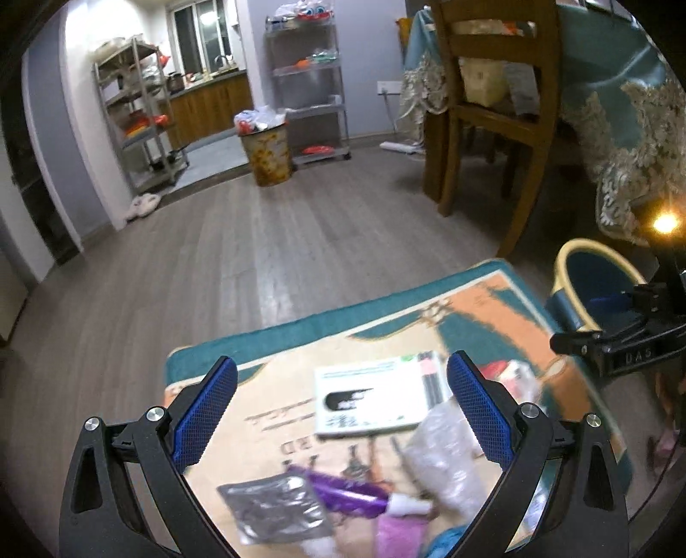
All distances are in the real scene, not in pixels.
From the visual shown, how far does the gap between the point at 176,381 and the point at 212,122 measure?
3.18 meters

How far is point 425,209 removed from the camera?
36.22 inches

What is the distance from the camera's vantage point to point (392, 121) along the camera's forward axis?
144.0 cm

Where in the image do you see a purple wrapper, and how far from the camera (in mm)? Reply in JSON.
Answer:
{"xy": [343, 493], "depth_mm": 165}

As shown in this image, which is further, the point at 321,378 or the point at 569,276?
the point at 569,276

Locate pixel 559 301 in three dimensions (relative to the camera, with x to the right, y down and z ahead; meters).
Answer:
(0.294, 0.024, 0.273)

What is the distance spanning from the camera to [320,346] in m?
0.30

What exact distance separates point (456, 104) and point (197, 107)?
9.677 ft

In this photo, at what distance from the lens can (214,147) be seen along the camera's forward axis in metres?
2.26

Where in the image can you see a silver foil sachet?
(274, 510)

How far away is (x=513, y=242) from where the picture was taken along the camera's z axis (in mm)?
602

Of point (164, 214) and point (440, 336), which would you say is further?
point (164, 214)

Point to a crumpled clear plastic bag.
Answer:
[446,459]

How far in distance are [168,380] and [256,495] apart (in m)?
0.20

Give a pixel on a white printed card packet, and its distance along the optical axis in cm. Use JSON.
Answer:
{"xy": [368, 404], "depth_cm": 22.8}

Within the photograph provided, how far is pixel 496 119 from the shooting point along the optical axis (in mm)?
490

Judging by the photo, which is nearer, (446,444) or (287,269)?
(446,444)

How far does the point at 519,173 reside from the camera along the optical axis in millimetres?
1145

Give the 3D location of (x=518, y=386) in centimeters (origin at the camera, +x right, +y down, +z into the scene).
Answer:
(16.9, 10.0, 20.2)

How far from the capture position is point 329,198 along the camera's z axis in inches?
41.36

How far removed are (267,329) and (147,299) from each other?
0.73 meters
